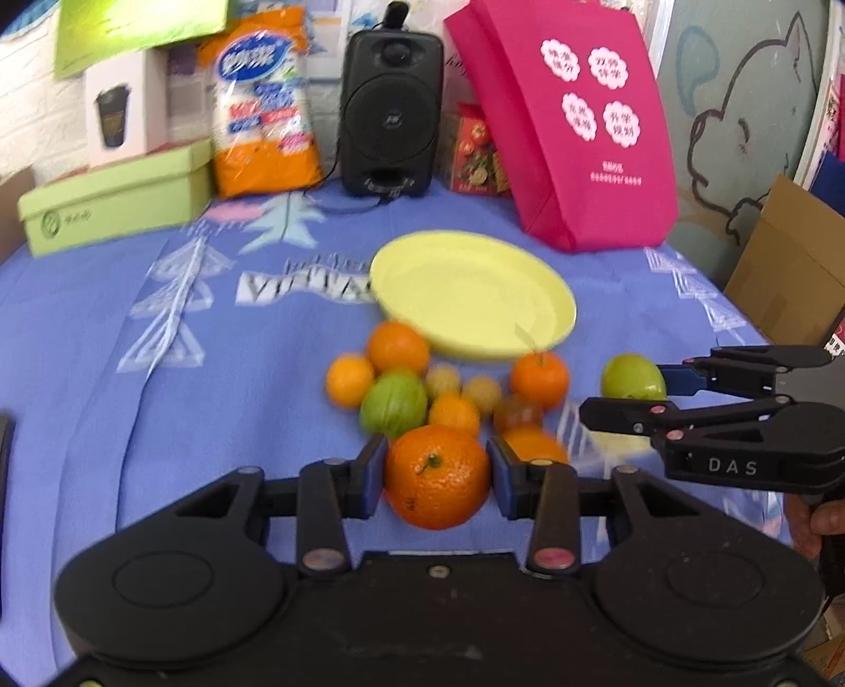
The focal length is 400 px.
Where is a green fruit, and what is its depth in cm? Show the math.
Location: (393, 404)
Edge pixels: (359, 422), (426, 388)
Apparent span = sqrt((426 - 359)^2 + (422 - 388)^2) = 75 px
Physical span: about 4.5 cm
Distance from the camera = focal length * physical span / apparent span = 400 * 4.5 / 75 = 24.0 cm
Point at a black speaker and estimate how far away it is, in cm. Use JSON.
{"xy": [391, 106], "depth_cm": 44.0}
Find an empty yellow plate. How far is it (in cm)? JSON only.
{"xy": [475, 294], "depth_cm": 37.3}
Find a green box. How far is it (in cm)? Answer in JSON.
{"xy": [113, 198], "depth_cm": 35.0}
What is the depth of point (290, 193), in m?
0.503
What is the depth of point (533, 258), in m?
0.414
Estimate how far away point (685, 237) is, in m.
0.935
